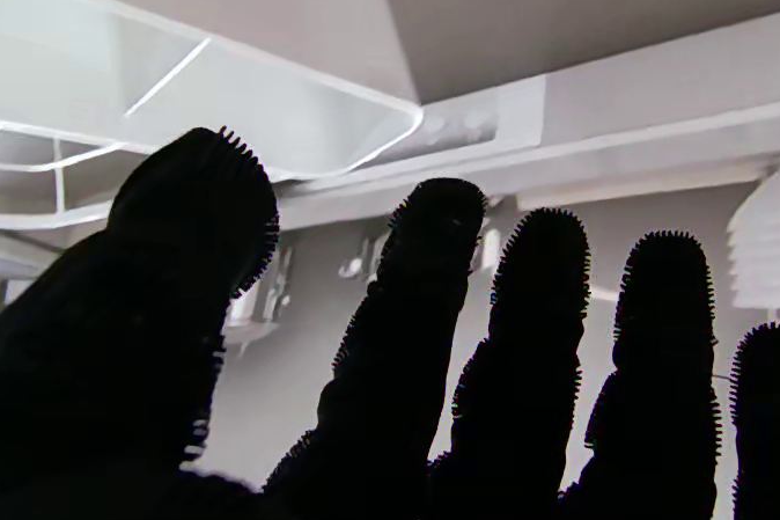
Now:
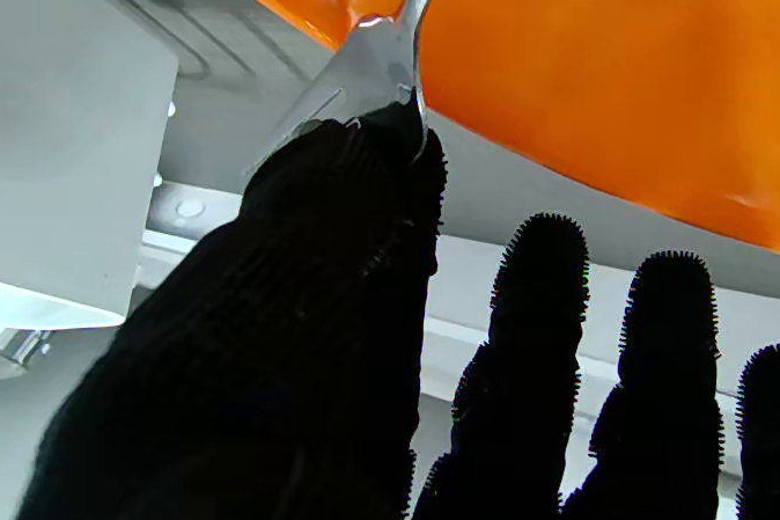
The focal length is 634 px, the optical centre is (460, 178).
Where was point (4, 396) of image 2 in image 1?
[277, 344]
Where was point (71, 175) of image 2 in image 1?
[348, 0]
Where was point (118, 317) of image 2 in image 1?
[425, 110]
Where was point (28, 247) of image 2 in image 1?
[352, 52]
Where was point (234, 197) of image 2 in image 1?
[391, 115]
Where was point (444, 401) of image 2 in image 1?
[665, 190]
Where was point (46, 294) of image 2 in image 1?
[379, 87]
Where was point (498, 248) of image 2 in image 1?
[658, 45]
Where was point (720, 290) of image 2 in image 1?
out of view
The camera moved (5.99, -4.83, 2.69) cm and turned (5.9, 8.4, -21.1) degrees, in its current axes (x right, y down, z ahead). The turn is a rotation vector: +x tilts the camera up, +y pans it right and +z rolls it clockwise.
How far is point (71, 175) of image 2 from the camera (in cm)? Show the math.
Same point in image 1: (348, 0)
Lens distortion: small
Corrected for the turn = (348, 0) rotated by (-5.9, -8.4, 21.1) degrees = (317, 18)
Parallax in x = 317 - 71 = 246 px
Pixels from centre = 317 - 460 = -143 px
Depth = (focal length · move right - pixels from centre · move ahead) / parallax = (634 · 5.99 - (-143) · 2.69) / 246 = (3797.66 - (-384.67)) / 246 = 4182.33 / 246 = 17.0 cm
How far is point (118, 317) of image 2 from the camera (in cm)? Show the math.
Same point in image 1: (425, 110)
Lens distortion: small
Corrected for the turn = (425, 110) rotated by (-5.9, -8.4, 21.1) degrees = (348, 148)
Parallax in x = 348 - 118 = 230 px
Pixels from centre = 348 - 460 = -112 px
Depth = (focal length · move right - pixels from centre · move ahead) / parallax = (634 · 5.99 - (-112) · 2.69) / 230 = (3797.66 - (-301.28)) / 230 = 4098.94 / 230 = 17.8 cm
